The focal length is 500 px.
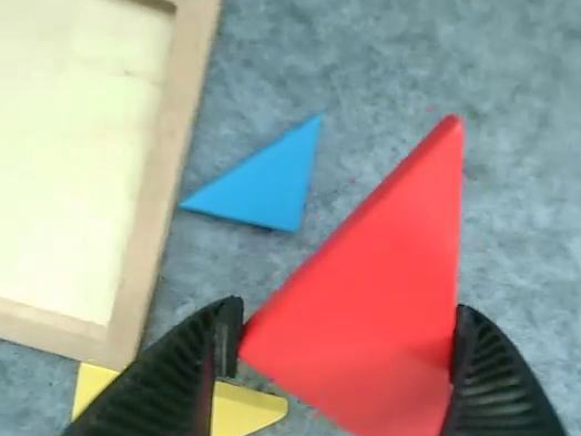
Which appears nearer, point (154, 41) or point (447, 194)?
point (447, 194)

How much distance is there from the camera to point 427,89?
5.50 inches

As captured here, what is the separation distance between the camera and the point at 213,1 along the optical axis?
0.412 ft

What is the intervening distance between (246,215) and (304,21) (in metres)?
0.06

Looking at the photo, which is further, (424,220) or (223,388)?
(223,388)

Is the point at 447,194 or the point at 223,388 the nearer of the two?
the point at 447,194

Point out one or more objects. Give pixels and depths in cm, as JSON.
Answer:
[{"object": "blue triangle", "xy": [263, 188], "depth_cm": 14.1}, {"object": "red triangle", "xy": [373, 307], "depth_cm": 11.3}]

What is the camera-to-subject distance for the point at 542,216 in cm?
15.0

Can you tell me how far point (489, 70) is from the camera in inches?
5.42

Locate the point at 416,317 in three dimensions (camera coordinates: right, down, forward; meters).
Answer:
(0.028, 0.023, 0.113)

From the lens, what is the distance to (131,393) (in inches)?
3.50

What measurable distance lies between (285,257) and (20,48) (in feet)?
0.31

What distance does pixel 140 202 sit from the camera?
14.2 cm

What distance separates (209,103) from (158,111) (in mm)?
15

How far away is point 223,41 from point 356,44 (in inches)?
1.43

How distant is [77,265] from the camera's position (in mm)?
156

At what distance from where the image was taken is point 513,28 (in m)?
0.13

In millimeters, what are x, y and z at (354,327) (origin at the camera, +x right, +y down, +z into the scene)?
(15, 25, 114)
